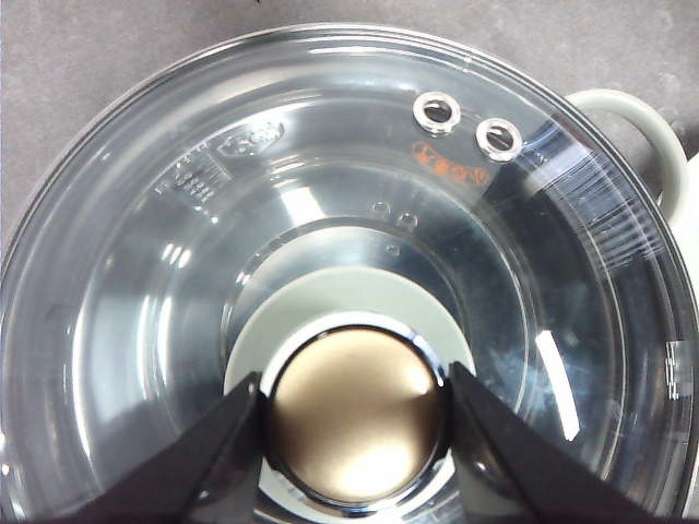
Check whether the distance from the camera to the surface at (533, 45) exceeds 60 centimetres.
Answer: No
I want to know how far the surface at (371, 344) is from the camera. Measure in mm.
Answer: ~96 millimetres
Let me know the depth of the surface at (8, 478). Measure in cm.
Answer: ~16.0 centimetres
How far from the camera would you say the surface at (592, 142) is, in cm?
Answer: ~17.8 centimetres
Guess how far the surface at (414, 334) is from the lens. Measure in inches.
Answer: ~3.8 inches
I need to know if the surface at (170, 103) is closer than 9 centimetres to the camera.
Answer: No
